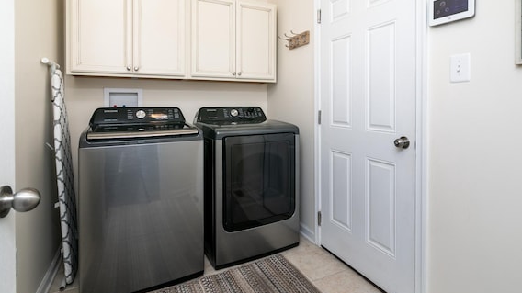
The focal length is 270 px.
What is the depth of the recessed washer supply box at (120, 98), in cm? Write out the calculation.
Edges: (104, 97), (142, 97)
True size ≈ 33.2 cm
Size in the image = 142 - 104 = 38 px
Distance = focal length × true size / size in the image = 270 × 33.2 / 38 = 235.9 cm
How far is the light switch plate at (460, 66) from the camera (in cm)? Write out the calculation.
Edges: (460, 54), (460, 82)
True size ≈ 13.0 cm
Size in the image = 82 - 54 = 28 px
Distance = focal length × true size / size in the image = 270 × 13.0 / 28 = 125.4 cm
